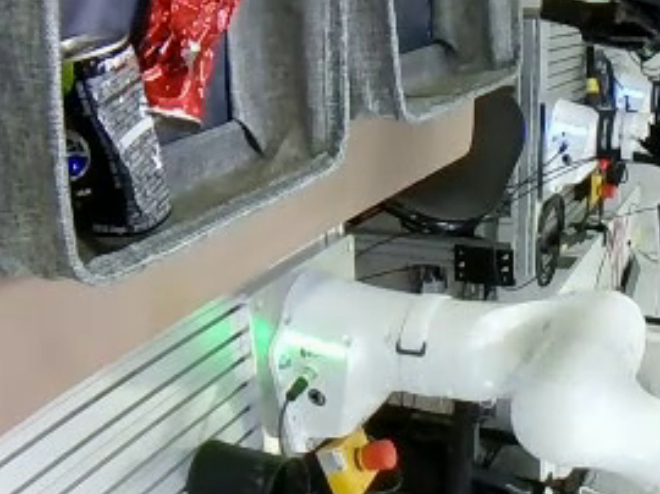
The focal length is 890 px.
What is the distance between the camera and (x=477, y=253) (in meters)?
2.16

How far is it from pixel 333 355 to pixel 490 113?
901mm

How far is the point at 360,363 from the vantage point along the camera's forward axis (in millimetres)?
968

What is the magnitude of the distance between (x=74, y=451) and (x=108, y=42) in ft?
1.32

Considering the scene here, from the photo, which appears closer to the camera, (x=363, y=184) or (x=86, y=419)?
(x=86, y=419)

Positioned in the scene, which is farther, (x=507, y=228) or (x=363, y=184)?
(x=507, y=228)

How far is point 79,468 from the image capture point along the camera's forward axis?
73.9cm

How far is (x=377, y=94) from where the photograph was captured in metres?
0.71

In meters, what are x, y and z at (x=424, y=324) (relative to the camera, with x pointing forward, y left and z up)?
(0.940, -0.100, -0.082)

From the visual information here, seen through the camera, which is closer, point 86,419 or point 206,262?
point 206,262

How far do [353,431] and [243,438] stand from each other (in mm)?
152

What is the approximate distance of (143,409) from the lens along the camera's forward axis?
2.683 ft

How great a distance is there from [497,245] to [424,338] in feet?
3.98

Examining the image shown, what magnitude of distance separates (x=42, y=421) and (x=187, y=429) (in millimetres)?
208

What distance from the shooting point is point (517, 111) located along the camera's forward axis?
1741 mm

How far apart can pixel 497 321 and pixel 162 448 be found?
0.37 m

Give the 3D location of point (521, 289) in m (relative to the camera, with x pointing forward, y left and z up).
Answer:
(2.121, -0.465, -0.102)

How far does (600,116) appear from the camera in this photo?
2075mm

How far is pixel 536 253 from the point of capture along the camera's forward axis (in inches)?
80.96

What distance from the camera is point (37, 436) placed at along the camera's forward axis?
0.69 metres

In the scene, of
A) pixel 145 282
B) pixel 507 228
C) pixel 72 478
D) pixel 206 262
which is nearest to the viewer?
pixel 145 282

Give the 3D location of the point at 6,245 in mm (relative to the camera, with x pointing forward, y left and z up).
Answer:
(428, 164, 4)

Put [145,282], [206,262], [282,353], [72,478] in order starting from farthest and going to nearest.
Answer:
[282,353]
[72,478]
[206,262]
[145,282]
